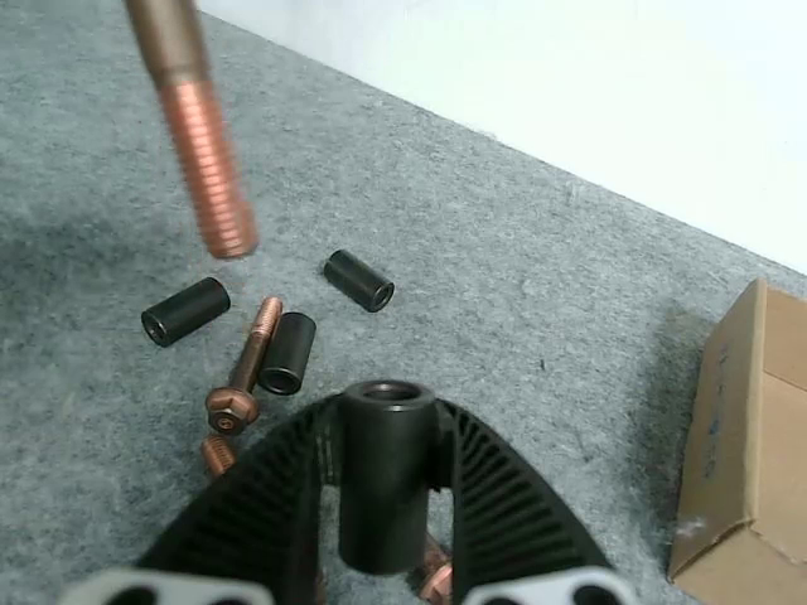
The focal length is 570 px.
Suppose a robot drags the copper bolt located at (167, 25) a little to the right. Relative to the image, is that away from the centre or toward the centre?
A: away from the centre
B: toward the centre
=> B: toward the centre
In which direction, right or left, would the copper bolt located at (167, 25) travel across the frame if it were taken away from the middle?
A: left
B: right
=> A: left
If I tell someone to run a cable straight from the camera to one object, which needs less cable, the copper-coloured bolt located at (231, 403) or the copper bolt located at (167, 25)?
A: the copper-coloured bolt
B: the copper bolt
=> B: the copper bolt
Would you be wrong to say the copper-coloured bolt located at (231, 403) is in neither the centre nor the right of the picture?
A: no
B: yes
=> A: no
